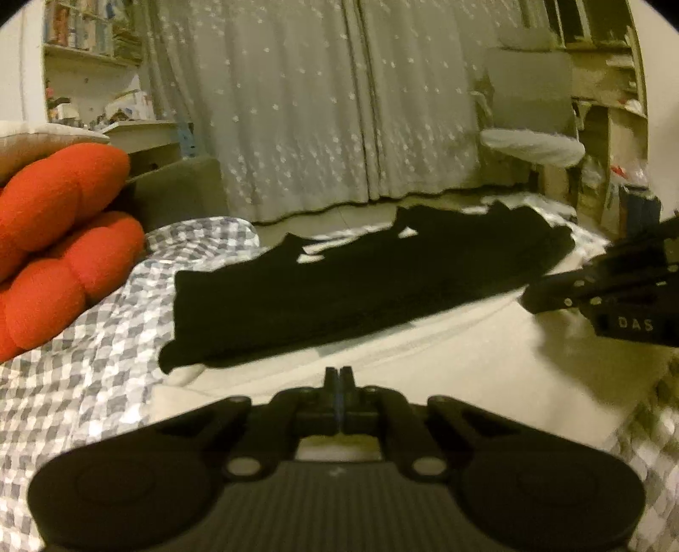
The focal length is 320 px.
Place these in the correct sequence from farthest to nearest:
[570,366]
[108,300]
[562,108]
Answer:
[562,108] > [108,300] > [570,366]

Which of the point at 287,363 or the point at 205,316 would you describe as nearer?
the point at 287,363

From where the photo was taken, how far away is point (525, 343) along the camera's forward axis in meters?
0.179

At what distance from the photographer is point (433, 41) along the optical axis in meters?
1.357

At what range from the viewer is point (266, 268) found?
0.300 meters

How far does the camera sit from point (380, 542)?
0.132 ft

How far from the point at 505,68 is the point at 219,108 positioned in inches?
61.99

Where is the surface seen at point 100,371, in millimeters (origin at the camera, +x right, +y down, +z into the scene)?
(-204, 62, 214)

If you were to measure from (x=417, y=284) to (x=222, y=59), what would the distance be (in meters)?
1.843

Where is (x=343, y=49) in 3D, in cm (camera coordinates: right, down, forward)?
(4.6, -138.3, 135.3)

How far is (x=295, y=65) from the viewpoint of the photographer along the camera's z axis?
1.400m

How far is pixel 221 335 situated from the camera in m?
0.206

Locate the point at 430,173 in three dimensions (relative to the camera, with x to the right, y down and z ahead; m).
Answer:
(0.580, -0.771, 1.778)

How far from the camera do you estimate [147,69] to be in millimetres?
1281

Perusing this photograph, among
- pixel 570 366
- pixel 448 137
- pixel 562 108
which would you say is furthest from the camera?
pixel 448 137

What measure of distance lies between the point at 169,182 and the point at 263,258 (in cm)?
34.3

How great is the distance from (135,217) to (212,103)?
1361 mm

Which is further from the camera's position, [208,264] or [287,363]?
[208,264]

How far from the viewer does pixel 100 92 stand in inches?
43.67

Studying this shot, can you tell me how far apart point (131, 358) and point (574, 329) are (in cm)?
34.3

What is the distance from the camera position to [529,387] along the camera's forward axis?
151mm

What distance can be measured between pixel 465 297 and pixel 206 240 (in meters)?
0.464

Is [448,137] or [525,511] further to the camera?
[448,137]
